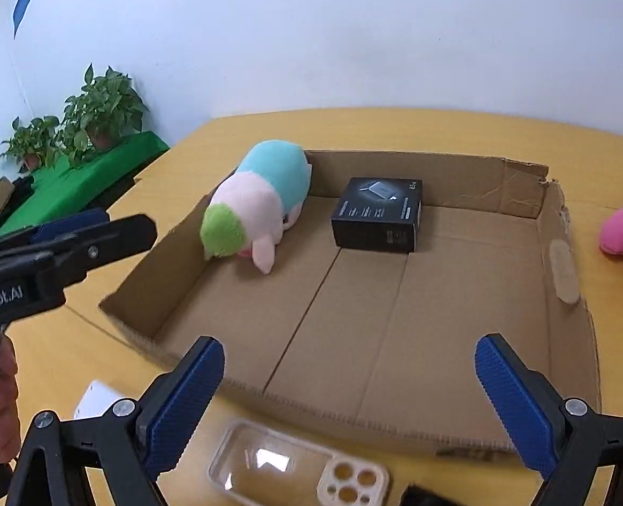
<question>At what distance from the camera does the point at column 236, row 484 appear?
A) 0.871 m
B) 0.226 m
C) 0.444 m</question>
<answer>B</answer>
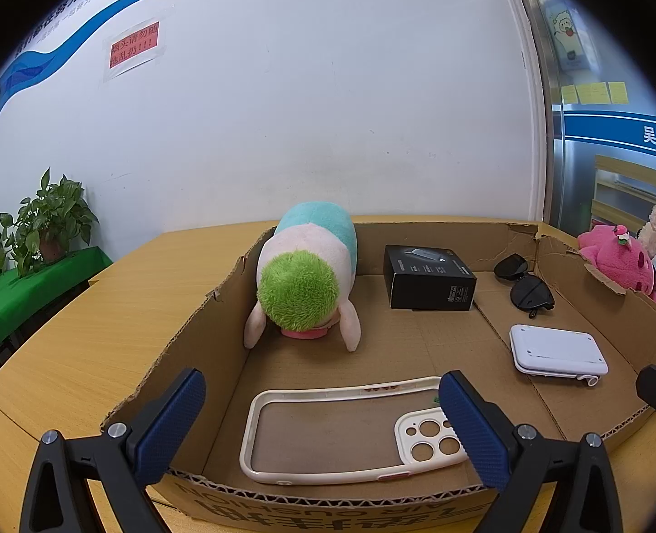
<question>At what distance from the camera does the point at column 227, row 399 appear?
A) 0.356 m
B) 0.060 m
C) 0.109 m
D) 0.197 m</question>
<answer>D</answer>
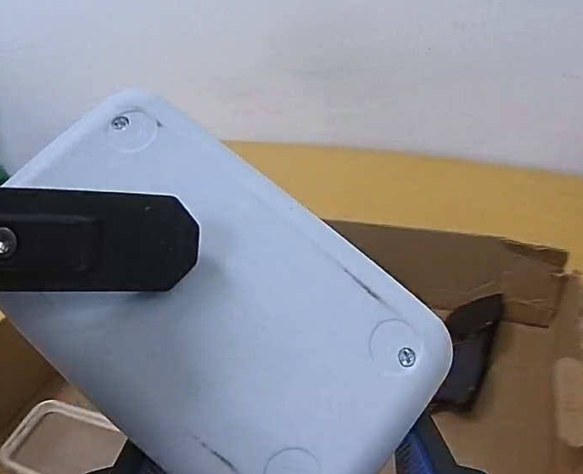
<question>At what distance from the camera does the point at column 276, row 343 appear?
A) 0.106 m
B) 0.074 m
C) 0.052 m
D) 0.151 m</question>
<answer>A</answer>
